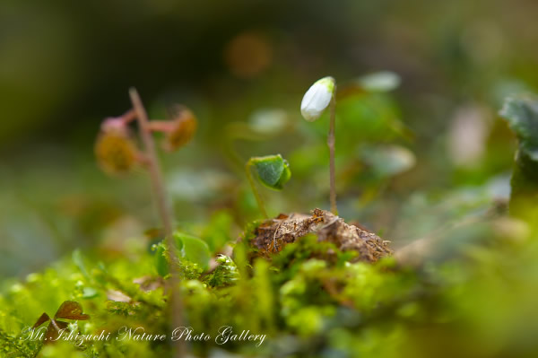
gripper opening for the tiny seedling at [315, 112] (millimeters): 7
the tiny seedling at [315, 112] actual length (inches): 1.3
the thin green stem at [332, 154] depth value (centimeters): 19.7
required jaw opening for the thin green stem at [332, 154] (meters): 0.001
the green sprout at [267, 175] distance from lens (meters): 0.193
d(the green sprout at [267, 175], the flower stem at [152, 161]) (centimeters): 2.8
